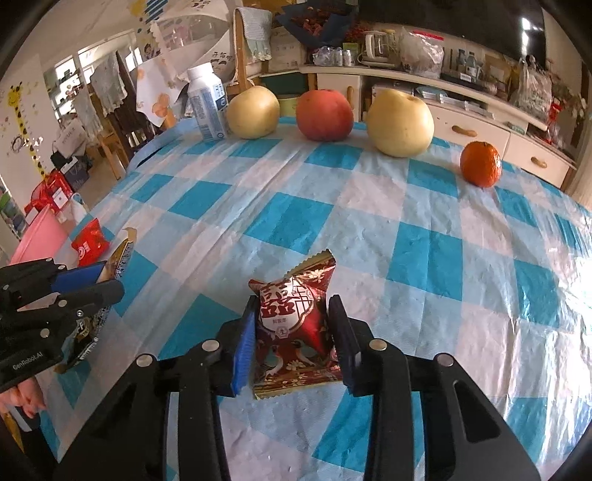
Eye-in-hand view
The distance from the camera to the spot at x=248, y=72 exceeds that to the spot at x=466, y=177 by 85.8 cm.
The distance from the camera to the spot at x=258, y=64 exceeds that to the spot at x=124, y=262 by 98.2 cm.
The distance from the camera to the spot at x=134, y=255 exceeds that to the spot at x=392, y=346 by 10.8 cm.
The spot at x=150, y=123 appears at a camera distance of 104.7 cm.
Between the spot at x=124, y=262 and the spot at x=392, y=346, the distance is 16.5 cm.
